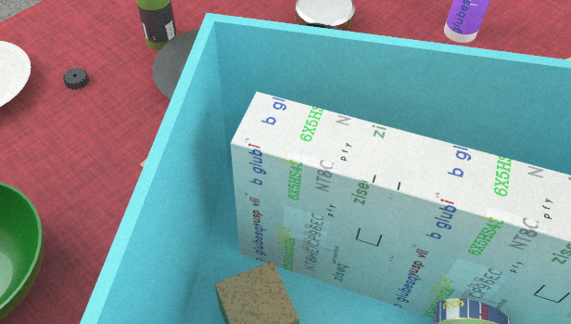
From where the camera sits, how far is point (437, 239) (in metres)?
0.424

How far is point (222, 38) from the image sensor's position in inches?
18.79

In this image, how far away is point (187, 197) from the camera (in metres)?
0.468

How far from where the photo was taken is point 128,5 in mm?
815

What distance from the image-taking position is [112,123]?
67.7 cm

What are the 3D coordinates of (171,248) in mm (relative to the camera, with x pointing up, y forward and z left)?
(-72, 442, 95)

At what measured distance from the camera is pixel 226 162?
62.1cm

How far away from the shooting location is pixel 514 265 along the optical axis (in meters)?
0.418

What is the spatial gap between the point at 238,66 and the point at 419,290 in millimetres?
267

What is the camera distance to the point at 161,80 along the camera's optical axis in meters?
0.705

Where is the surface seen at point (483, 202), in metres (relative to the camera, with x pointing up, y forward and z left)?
(-0.029, 0.389, -0.141)

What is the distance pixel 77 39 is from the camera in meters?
0.767

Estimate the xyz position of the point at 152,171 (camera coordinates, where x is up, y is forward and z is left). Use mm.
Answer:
(-6, 369, 93)

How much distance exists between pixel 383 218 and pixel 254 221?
0.131 meters
